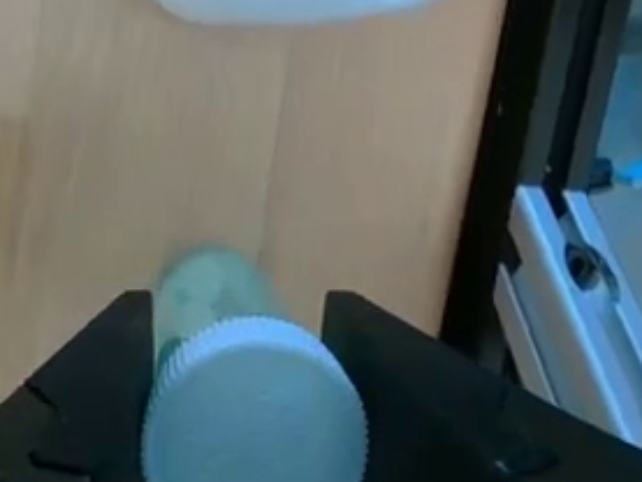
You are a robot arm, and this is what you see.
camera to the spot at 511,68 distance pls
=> 17.2cm
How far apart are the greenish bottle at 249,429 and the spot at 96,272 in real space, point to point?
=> 6.7cm
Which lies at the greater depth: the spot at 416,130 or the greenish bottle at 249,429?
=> The spot at 416,130
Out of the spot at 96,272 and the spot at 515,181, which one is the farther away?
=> The spot at 515,181
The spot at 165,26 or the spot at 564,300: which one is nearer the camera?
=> The spot at 165,26
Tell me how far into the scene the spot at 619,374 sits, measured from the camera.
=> 16.3cm
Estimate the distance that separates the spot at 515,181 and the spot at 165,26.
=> 8.5cm
